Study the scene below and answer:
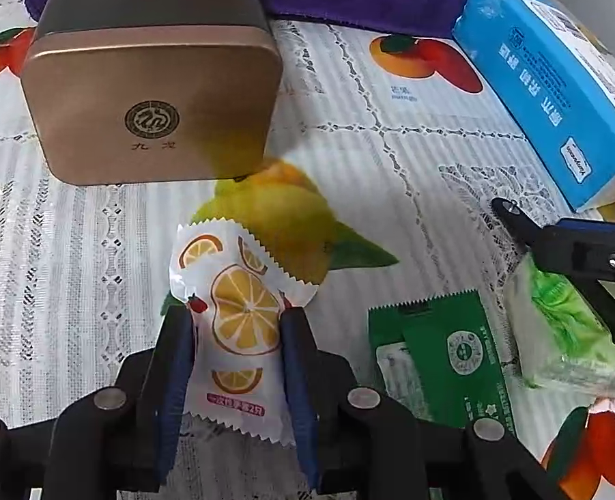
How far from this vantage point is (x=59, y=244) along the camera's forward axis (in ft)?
0.416

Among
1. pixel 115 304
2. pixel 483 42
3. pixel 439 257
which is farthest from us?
pixel 483 42

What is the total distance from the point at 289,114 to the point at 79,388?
14.4cm

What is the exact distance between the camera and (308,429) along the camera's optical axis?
0.080 m

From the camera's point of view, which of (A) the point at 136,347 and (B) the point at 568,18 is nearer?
(A) the point at 136,347

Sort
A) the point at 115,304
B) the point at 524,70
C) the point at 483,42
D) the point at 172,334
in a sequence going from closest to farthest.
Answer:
1. the point at 172,334
2. the point at 115,304
3. the point at 524,70
4. the point at 483,42

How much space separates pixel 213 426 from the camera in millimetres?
115

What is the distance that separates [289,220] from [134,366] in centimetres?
8.4

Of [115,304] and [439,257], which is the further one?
[439,257]

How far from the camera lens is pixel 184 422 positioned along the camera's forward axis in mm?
112

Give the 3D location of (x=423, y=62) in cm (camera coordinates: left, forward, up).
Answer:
(-7.7, 24.0, 11.5)

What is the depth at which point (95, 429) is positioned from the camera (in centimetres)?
6.7

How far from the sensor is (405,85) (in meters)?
0.222

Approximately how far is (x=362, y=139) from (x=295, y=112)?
34 millimetres

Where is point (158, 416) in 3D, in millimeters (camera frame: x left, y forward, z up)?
(28, 75, -33)

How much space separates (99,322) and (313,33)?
19.7 cm

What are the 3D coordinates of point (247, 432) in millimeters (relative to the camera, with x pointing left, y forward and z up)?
(16, 114, -54)

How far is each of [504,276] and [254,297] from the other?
11.6cm

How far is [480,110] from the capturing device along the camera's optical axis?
0.763ft

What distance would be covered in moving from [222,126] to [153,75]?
3.1 centimetres

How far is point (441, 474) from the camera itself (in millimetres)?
74

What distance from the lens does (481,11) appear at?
229 mm

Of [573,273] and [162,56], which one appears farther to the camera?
[573,273]
